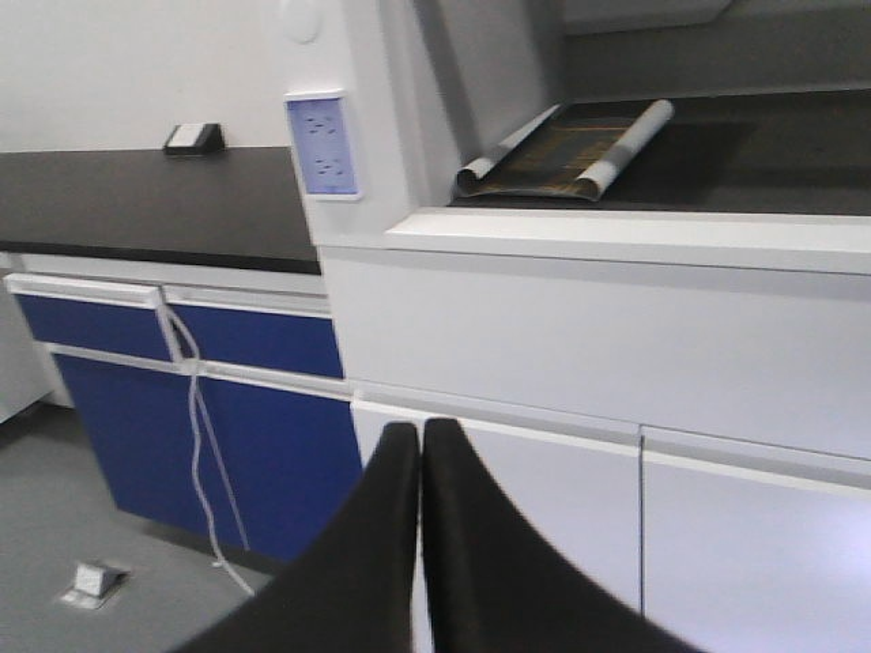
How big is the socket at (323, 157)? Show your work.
Physical size ~ 10.9 cm
Opposite edges: (312, 95), (331, 198)
Size in pixels = sqrt((331 - 312)**2 + (198 - 95)**2) = 105 px
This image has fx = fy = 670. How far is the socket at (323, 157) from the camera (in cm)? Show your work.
Distance = focal length * physical size / size in pixels = 670 * 10.9 / 105 = 69.6 cm
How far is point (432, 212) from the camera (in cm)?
74.5
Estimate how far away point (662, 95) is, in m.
1.283
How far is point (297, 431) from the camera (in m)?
1.164
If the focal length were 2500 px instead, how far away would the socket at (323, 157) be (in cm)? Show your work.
Distance = focal length * physical size / size in pixels = 2500 * 10.9 / 105 = 259.5 cm
